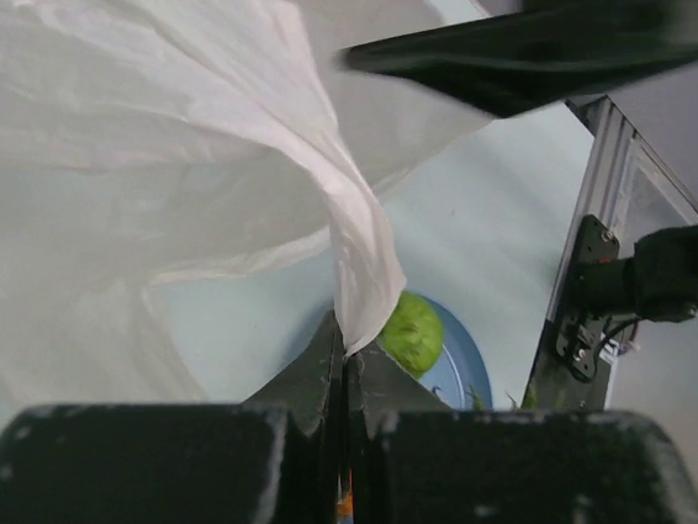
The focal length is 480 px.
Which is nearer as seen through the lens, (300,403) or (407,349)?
(300,403)

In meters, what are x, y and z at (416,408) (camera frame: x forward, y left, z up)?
(0.078, -0.011, -0.024)

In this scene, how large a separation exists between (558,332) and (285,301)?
0.325m

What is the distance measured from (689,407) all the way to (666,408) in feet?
0.196

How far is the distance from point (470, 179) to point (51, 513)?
0.527m

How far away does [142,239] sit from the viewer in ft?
1.026

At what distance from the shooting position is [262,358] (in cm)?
36.0

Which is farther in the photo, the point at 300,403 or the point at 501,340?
the point at 501,340

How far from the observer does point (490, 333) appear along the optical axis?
49.3 centimetres

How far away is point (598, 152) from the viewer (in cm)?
66.7

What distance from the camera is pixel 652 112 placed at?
0.696m

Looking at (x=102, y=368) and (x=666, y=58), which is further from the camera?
(x=102, y=368)

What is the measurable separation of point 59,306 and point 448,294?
1.079ft

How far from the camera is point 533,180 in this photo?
58.1 centimetres

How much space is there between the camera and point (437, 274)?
0.472 metres

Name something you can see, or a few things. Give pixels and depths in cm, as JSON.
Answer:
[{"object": "apple", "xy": [411, 333], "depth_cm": 35.2}]

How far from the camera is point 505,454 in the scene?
3.3cm

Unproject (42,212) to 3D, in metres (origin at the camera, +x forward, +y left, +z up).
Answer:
(0.297, 0.190, 0.031)
